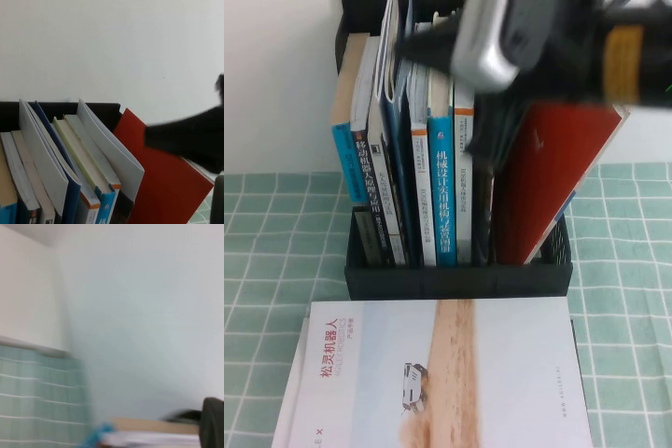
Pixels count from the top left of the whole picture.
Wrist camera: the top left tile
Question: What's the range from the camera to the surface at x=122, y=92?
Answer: Looks like 61.3 cm.

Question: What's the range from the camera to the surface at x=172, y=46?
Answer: Looks like 60.9 cm.

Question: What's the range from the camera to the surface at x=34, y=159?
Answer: Looks like 44.9 cm.

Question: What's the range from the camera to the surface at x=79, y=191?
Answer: Looks like 35.8 cm.

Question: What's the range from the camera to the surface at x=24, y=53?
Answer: Looks like 50.7 cm.

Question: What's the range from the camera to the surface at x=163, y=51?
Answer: Looks like 60.7 cm.

